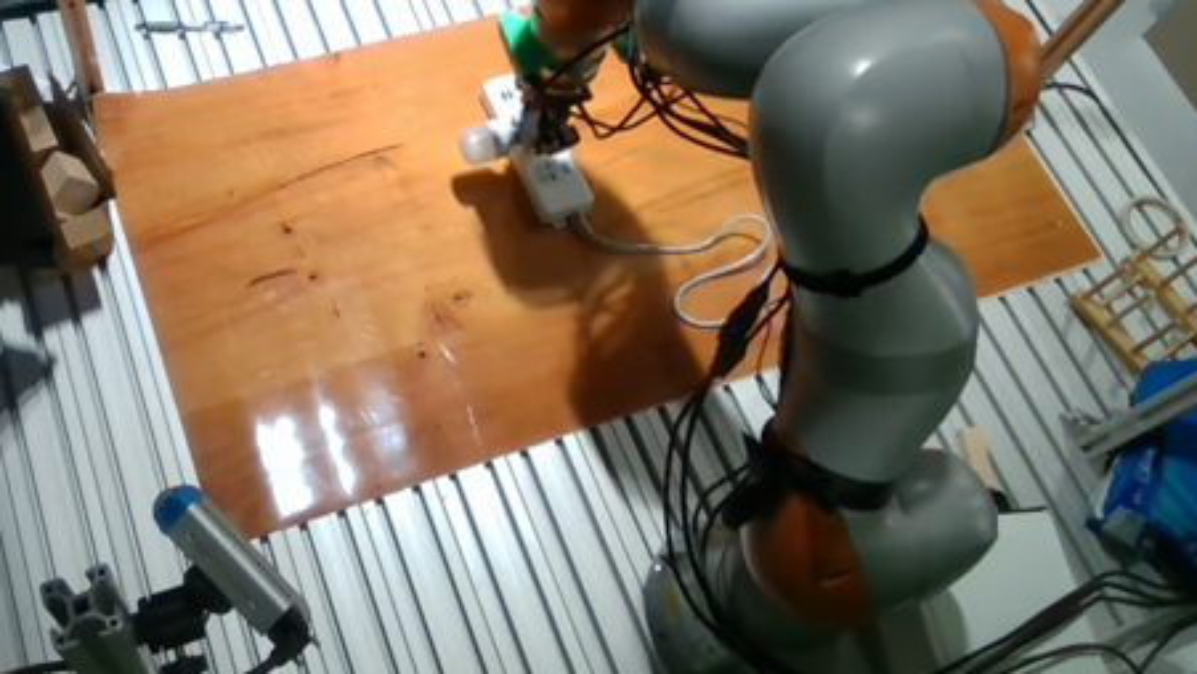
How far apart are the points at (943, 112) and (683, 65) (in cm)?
24.0
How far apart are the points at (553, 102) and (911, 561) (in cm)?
63.9
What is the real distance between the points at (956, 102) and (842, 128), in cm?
8.0
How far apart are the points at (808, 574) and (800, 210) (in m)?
0.31
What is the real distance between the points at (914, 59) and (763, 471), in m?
0.36
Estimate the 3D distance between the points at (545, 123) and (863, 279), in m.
0.62
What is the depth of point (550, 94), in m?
1.36
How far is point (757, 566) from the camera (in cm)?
97.8
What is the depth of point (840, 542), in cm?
93.9
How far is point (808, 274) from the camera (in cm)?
89.0
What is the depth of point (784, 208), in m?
0.85
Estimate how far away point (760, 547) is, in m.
0.97
